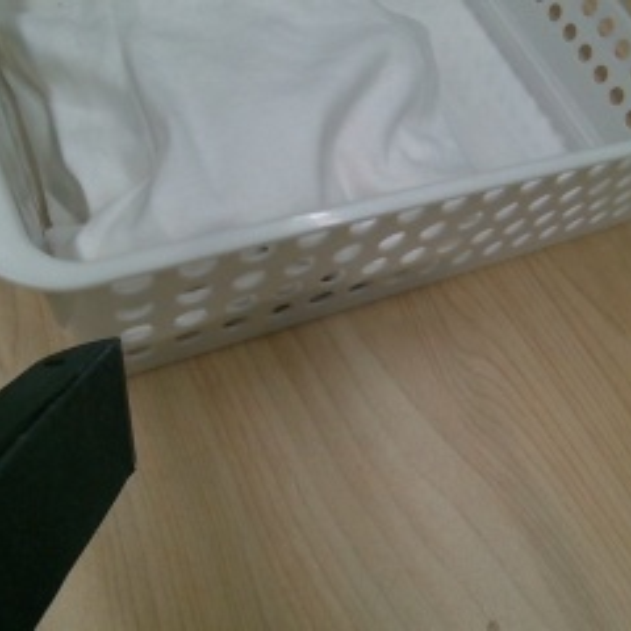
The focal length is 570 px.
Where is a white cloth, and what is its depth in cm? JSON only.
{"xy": [224, 111], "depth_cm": 17.6}
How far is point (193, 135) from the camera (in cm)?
17.0
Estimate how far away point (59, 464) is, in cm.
6.8
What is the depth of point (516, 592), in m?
0.19
